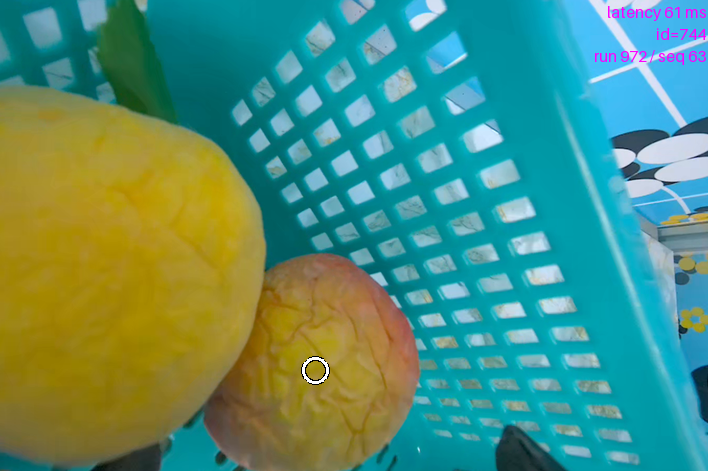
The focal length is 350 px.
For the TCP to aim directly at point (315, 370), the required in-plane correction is 0.1 inches to the left and 0.9 inches up.
